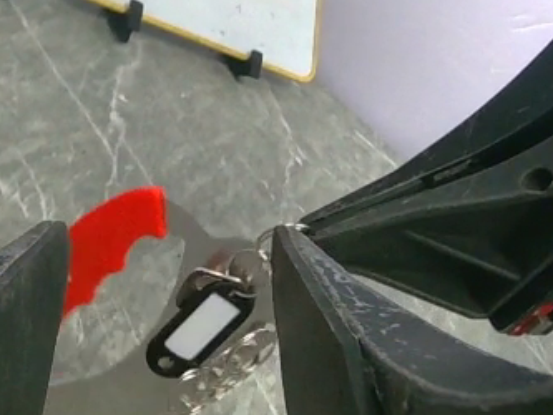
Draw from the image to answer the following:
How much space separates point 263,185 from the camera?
58.7cm

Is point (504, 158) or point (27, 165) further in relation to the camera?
point (27, 165)

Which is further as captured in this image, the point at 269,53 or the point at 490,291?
the point at 269,53

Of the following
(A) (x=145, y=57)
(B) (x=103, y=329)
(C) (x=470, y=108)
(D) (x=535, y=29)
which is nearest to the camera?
(B) (x=103, y=329)

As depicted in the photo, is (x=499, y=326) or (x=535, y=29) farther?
(x=535, y=29)

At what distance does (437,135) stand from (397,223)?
2.153ft

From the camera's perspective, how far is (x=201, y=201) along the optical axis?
1.697 ft

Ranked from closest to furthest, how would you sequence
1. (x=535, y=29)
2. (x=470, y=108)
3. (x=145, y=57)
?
(x=145, y=57) < (x=535, y=29) < (x=470, y=108)

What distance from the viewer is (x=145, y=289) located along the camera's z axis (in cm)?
41.9

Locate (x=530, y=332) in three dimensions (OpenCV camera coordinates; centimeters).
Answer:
(9.4, 4.6, 25.9)

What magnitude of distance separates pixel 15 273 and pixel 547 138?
18.6cm

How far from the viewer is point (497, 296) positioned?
0.833ft

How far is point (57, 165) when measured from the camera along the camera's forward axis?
443 mm

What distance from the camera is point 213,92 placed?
0.647m

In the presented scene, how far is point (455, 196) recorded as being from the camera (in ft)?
0.735

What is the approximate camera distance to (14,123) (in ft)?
1.454

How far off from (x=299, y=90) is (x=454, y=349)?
2.307ft

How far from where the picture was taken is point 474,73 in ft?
2.665

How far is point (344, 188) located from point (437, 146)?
437 mm

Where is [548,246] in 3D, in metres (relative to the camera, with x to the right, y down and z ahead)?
(0.093, 0.013, 0.237)

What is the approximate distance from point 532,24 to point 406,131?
7.66 inches

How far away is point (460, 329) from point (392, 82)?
0.356 meters

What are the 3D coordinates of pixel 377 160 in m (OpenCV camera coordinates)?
(0.115, -0.056, 0.770)
